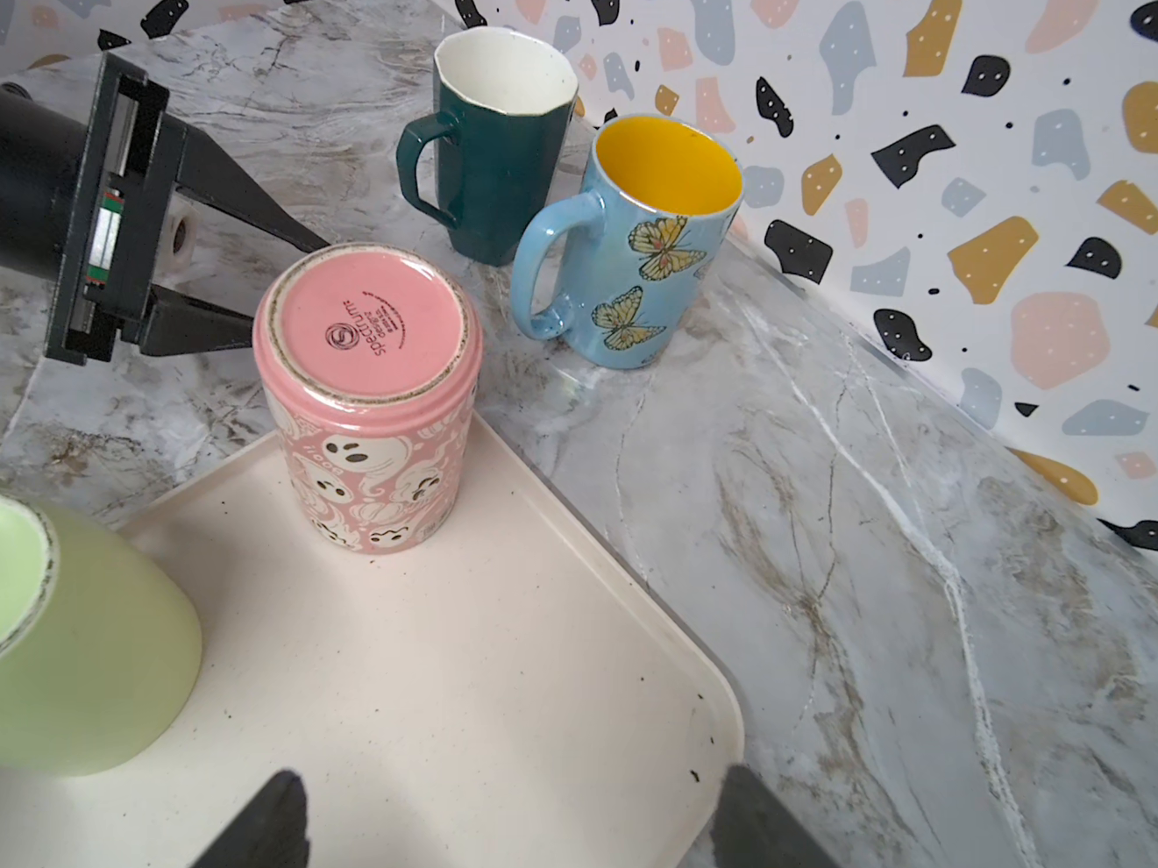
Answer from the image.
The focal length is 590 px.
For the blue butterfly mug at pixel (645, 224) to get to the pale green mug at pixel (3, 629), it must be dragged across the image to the left.
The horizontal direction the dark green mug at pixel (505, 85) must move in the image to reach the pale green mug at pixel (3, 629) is left.
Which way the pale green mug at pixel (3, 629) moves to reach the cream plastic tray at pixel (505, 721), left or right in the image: right.
